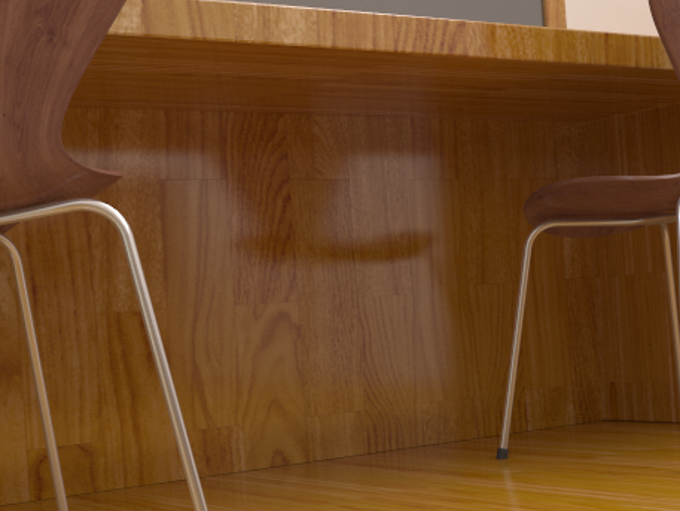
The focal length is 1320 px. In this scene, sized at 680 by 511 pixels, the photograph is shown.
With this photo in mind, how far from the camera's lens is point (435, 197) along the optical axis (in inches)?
89.9

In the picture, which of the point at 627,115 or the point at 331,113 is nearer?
the point at 331,113

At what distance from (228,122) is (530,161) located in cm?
63

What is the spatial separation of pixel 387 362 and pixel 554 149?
549 millimetres

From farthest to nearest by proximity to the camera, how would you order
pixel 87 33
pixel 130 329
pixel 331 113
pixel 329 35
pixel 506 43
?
pixel 331 113 > pixel 130 329 > pixel 506 43 > pixel 329 35 > pixel 87 33

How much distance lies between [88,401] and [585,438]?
2.70 feet

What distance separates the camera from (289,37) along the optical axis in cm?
159

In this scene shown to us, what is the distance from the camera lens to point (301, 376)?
210 centimetres

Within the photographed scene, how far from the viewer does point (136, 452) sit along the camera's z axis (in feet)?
6.32

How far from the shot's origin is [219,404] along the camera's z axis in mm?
2012

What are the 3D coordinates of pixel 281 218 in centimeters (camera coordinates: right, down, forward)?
(-9, -6, 210)

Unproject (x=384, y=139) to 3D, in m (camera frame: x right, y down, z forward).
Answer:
(0.07, -0.19, 2.23)

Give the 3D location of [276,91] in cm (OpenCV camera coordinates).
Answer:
(-9, -23, 190)

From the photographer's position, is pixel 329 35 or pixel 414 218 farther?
pixel 414 218

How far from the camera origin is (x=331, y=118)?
217 centimetres

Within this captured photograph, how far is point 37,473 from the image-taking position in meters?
1.84

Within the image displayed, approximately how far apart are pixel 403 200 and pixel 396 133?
11 cm

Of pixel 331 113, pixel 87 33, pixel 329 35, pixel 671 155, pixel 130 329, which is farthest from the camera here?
pixel 671 155

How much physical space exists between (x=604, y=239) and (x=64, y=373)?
1076 millimetres

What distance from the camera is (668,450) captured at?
1.94m

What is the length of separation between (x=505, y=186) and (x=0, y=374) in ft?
3.25

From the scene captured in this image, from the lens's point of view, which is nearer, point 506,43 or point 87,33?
point 87,33

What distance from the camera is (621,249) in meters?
2.42
